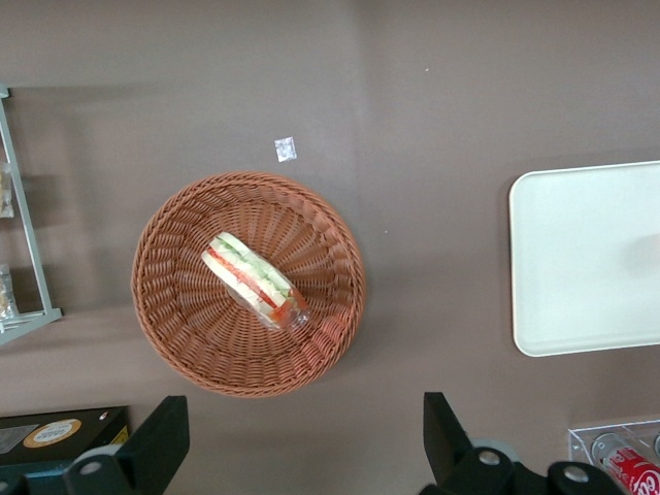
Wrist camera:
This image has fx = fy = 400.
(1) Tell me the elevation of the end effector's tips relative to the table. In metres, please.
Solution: 0.399 meters.
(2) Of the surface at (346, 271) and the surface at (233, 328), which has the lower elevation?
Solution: The surface at (233, 328).
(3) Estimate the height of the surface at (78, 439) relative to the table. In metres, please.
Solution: 0.085 meters.
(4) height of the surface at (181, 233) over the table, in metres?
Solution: 0.022 meters.
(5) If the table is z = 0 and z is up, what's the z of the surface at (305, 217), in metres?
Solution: 0.016 meters.
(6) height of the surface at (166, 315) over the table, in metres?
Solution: 0.032 meters.
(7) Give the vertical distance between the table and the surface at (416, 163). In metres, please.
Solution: 0.000 meters.
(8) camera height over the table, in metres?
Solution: 0.554 meters.
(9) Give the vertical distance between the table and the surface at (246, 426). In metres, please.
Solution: 0.000 meters.
